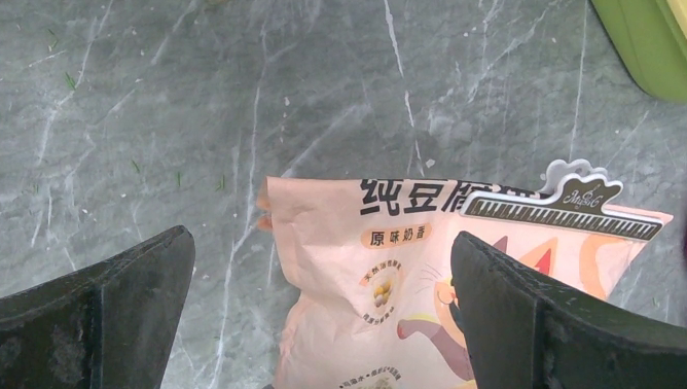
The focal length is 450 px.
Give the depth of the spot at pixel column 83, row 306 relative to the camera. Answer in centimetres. 8.6
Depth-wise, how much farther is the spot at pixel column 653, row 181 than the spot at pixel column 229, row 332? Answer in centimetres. 11.0
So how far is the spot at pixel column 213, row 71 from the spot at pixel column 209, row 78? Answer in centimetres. 0.7
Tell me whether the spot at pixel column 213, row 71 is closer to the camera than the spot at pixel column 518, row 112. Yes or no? yes
